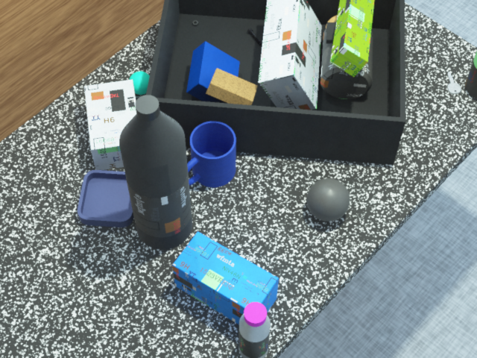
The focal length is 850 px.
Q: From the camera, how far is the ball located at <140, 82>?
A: Approximately 1.44 m.
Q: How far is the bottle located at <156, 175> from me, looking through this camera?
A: Approximately 1.13 m.
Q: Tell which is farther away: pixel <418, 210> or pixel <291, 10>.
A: Pixel <418, 210>.
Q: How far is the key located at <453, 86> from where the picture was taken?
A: Approximately 1.48 m.
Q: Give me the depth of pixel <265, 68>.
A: Approximately 1.38 m.
